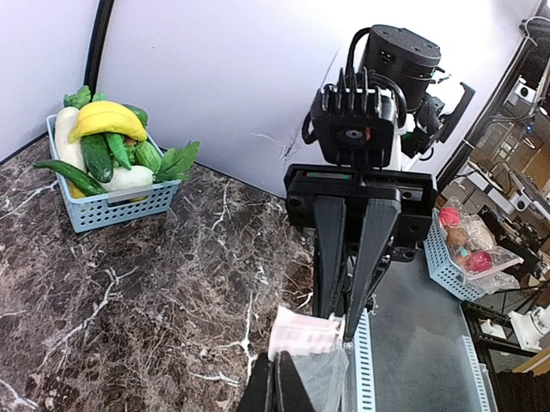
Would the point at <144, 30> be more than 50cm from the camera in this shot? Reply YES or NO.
YES.
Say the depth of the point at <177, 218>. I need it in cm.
55.4
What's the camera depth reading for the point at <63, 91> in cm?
59.8
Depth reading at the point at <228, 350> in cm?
39.1
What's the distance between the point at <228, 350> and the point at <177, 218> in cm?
27.4
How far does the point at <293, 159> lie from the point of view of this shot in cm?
76.4
